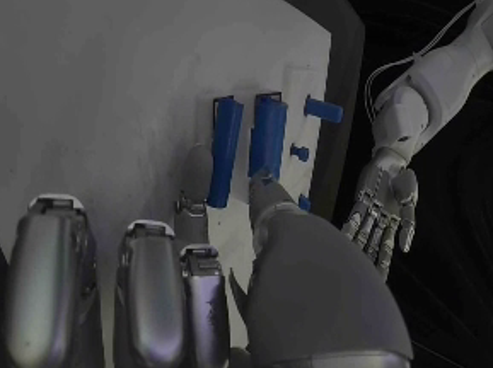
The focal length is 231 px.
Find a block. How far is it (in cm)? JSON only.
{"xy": [267, 142], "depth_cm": 15.9}
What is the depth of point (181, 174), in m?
0.139
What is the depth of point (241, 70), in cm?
15.4
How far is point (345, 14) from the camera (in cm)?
32.0
